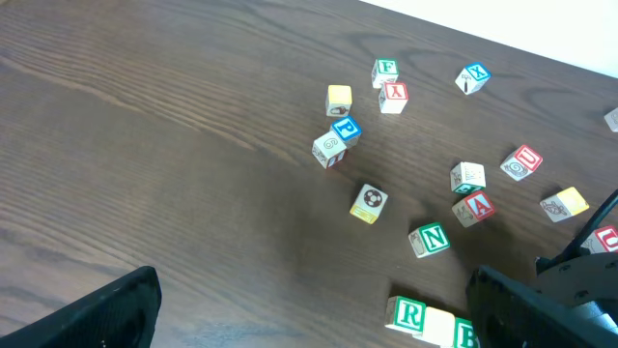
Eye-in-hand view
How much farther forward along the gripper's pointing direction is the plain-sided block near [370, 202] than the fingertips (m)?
0.234 m

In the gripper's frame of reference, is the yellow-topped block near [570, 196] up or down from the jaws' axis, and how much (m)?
down 0.120 m

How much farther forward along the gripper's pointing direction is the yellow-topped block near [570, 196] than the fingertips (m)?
0.259 m

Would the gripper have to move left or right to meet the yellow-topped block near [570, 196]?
right

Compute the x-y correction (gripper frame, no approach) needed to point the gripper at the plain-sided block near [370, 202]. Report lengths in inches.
right 2.6 in and down 4.4 in

